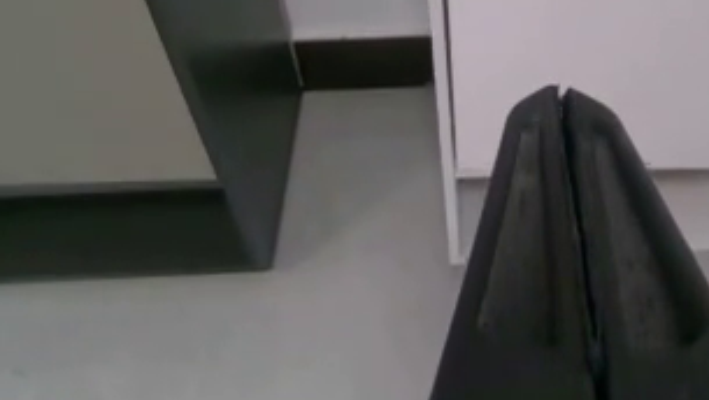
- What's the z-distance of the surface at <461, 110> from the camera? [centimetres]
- It's 63.8 cm away.
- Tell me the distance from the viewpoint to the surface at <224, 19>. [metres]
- Somewhere near 0.716 m.
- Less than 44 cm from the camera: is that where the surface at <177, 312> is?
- Nope
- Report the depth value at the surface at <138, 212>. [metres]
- Estimated at 0.871 m.
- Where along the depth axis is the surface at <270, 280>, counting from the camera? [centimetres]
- Looks like 83.5 cm.
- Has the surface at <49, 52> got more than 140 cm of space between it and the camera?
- Nope
